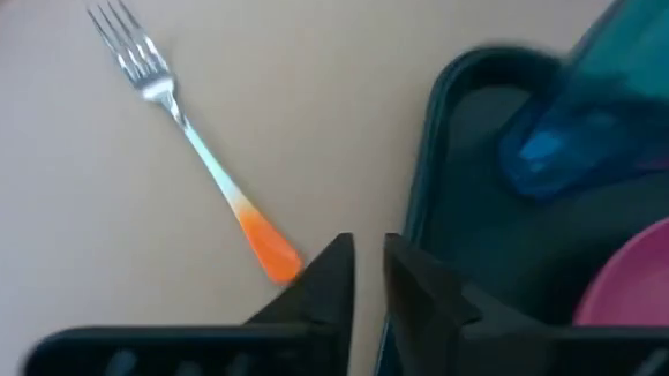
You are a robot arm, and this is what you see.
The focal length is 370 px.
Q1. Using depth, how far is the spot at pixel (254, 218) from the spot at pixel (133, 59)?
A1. 143 mm.

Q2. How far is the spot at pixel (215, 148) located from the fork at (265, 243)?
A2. 73 mm.

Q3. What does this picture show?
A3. A robot gripper is above a pale surface with a fork on it, next to a dark green tray holding a blue translucent item and a pink item.

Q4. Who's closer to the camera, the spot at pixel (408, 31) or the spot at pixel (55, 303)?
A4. The spot at pixel (55, 303).

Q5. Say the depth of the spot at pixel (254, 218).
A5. 229 mm.

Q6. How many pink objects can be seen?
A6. There is one pink object.

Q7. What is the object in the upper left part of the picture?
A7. A fork

